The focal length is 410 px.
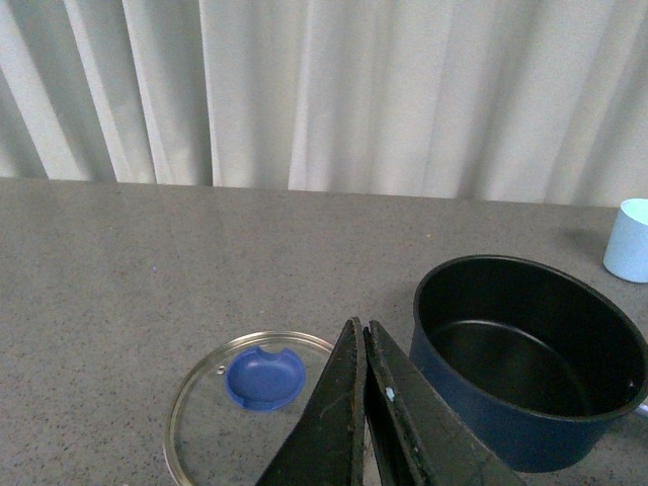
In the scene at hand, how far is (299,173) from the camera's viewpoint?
65.4 cm

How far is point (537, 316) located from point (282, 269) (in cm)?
28.2

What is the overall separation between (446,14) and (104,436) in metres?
0.582

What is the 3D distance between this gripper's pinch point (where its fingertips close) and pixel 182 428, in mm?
272

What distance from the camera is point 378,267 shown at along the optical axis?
1.651 feet

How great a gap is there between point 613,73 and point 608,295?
317 mm

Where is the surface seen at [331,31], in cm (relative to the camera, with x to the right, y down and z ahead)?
(1.2, -28.8, 53.2)

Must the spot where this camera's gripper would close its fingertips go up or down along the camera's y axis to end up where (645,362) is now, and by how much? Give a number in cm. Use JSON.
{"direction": "down", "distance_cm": 5.9}

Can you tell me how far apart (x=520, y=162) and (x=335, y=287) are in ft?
1.214

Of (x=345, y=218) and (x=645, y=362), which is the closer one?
(x=645, y=362)

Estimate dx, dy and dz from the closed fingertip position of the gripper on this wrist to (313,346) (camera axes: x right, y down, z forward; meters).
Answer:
(-0.018, 0.072, 0.285)

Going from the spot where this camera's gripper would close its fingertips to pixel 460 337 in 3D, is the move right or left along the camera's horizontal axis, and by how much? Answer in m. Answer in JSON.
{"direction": "right", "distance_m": 0.127}

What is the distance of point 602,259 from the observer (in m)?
0.524

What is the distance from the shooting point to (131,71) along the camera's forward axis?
0.585 meters

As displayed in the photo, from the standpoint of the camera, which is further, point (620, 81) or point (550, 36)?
point (620, 81)

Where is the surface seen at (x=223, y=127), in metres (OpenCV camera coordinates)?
(-0.148, -0.182, 0.602)

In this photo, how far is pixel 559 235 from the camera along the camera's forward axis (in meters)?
0.573

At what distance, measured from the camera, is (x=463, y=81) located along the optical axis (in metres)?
0.558

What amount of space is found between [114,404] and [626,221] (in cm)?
56.6

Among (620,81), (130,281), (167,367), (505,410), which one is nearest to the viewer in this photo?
(505,410)

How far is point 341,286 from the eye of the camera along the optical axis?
18.58 inches

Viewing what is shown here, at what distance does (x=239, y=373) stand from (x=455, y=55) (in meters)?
0.490

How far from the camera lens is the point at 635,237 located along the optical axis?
0.458 metres

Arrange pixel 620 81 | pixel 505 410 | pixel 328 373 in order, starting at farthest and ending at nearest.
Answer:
pixel 620 81 → pixel 505 410 → pixel 328 373

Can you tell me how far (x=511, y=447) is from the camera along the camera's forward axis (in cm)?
27.5

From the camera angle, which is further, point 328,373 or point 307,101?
point 307,101

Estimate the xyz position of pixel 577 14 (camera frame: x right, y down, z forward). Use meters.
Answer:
(0.315, -0.290, 0.494)
